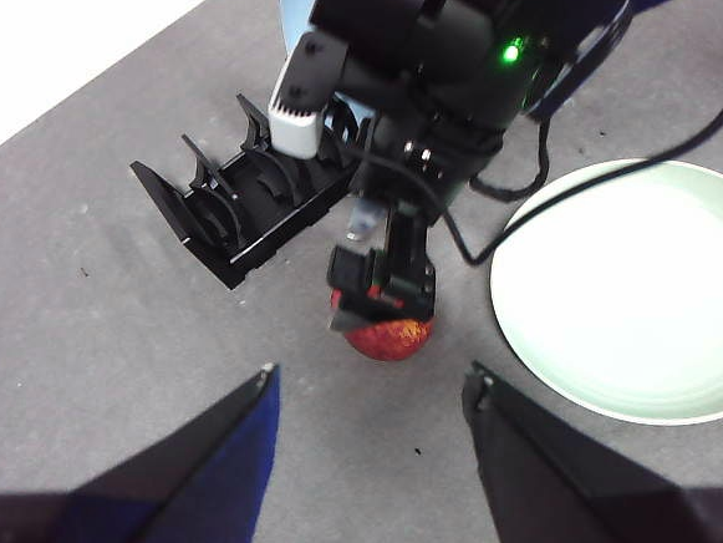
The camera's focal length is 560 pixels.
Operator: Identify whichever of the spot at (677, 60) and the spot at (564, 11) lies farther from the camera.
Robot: spot at (677, 60)
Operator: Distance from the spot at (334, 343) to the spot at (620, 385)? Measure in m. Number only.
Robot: 0.210
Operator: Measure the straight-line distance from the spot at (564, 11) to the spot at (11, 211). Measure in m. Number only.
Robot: 0.640
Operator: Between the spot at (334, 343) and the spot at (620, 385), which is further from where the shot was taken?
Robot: spot at (334, 343)
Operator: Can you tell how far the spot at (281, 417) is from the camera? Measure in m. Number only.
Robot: 0.436
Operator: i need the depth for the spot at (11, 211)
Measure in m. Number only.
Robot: 0.649
